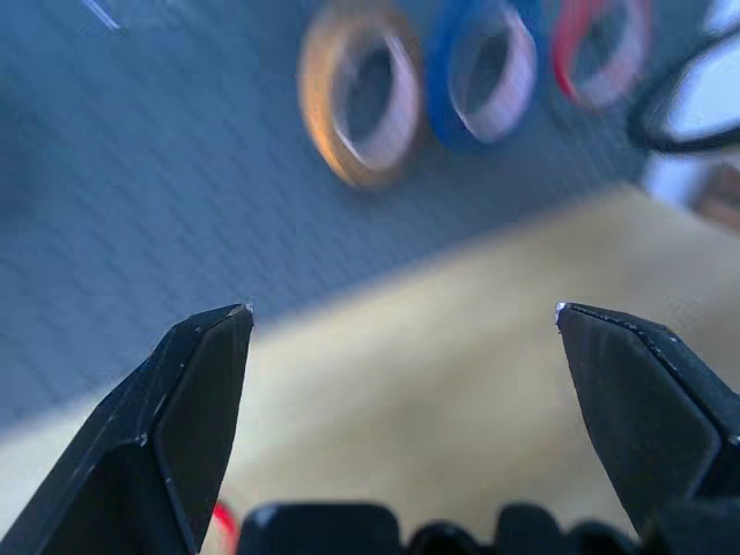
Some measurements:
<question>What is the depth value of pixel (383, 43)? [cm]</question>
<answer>29.1 cm.</answer>
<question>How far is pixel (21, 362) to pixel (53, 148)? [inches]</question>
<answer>5.6 in.</answer>
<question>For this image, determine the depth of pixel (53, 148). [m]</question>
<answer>0.233 m.</answer>
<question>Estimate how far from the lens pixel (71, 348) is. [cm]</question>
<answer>29.6 cm.</answer>
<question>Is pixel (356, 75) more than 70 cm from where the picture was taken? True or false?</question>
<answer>False.</answer>
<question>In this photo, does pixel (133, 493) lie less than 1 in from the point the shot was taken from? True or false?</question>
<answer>False.</answer>
